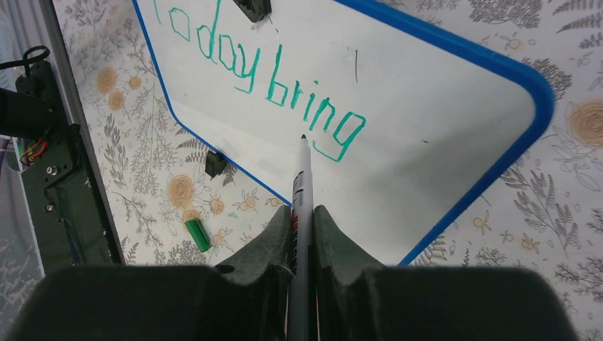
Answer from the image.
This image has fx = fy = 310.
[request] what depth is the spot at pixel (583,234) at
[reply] approx. 10.0 inches
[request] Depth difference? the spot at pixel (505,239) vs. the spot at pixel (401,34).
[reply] approx. 5.4 inches
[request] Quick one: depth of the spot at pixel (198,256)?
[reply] approx. 14.4 inches
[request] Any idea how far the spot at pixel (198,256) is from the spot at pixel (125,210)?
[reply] approx. 5.1 inches
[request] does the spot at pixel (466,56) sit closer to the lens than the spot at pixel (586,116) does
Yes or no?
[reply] yes
